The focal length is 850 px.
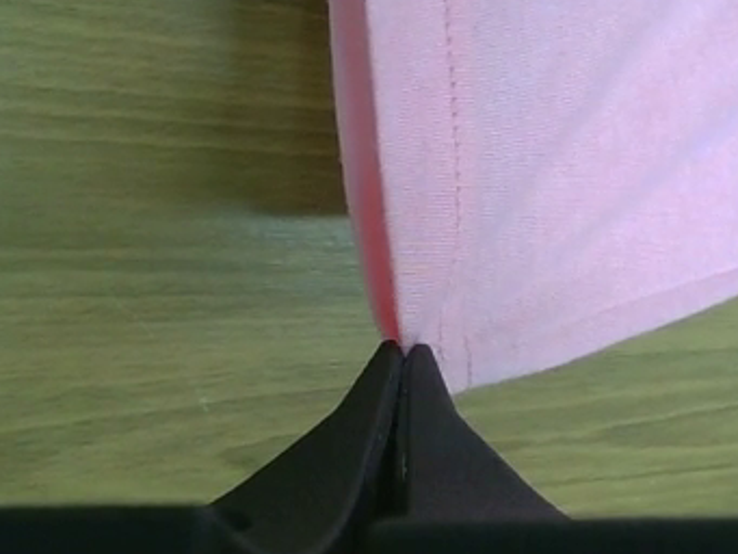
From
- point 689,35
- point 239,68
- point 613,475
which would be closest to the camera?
point 239,68

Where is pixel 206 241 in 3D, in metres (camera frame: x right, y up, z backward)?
(-0.036, 0.008, -0.195)

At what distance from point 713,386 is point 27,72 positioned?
219 mm

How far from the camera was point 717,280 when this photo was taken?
0.246 metres

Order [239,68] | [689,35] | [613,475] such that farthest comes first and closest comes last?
[613,475]
[689,35]
[239,68]

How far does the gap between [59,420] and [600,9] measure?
0.520 ft

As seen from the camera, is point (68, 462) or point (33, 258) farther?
point (68, 462)

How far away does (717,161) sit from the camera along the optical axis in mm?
225

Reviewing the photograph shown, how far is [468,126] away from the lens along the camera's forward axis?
0.637 ft

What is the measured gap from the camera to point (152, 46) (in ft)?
0.571

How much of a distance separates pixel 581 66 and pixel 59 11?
114 mm

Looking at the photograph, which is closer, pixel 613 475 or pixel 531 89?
pixel 531 89

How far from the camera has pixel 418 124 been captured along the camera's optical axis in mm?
190

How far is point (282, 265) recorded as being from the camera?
204 mm

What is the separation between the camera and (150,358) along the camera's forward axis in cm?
20.3

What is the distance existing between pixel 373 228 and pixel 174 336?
0.053 metres

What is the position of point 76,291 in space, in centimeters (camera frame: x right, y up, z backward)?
(-6.4, -0.3, -19.1)

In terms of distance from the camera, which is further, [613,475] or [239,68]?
[613,475]

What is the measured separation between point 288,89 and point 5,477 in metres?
0.112

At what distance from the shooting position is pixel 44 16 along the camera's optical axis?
0.166m

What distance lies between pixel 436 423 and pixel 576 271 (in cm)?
12.6

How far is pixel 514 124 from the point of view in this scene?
19.7cm

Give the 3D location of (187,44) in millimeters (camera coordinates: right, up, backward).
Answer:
(-37, 48, -176)
